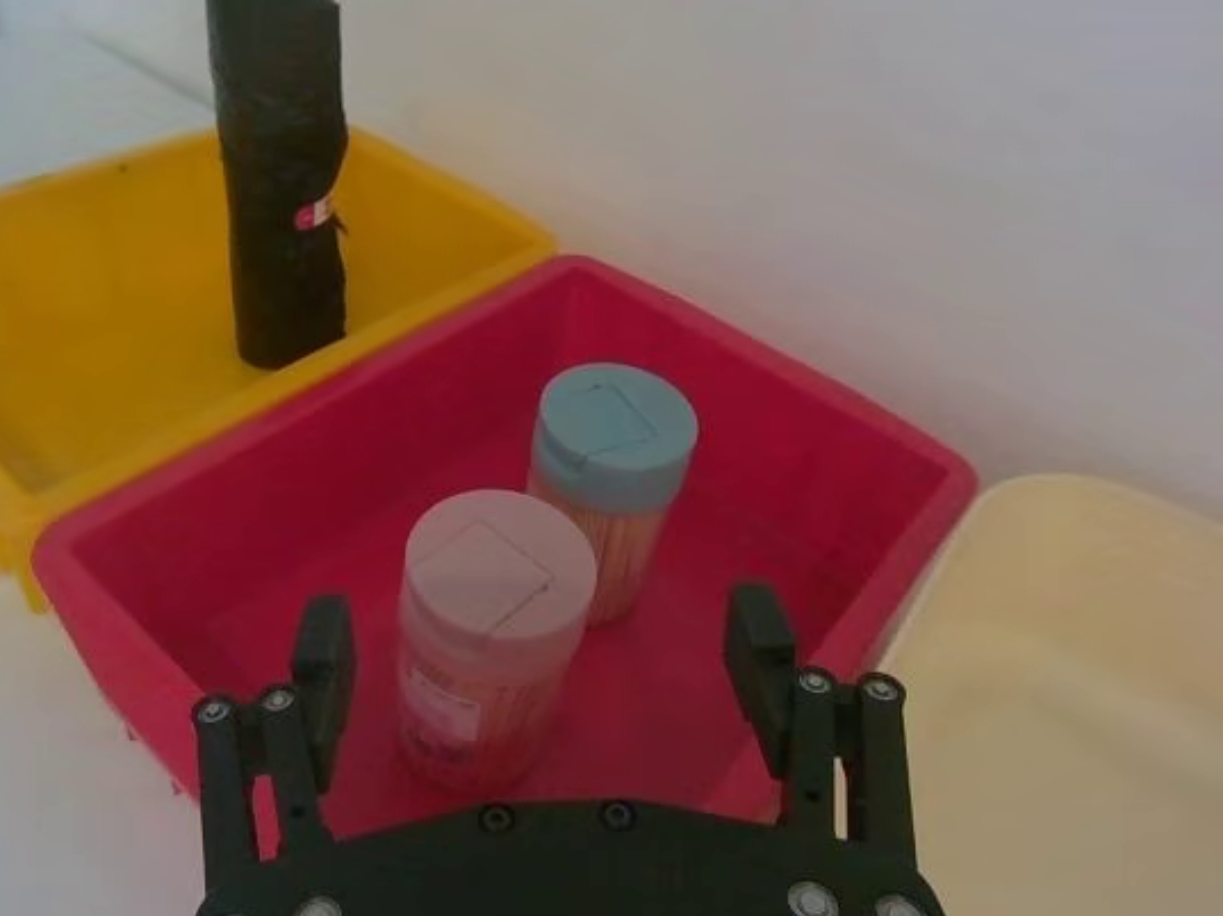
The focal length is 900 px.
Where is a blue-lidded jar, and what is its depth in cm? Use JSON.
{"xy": [616, 436], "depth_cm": 26.8}
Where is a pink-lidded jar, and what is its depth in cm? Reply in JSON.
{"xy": [499, 566], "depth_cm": 22.7}
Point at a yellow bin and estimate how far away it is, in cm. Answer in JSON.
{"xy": [33, 331], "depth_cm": 41.4}
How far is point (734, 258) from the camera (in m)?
0.39
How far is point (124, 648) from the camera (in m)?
0.21
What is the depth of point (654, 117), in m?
0.39
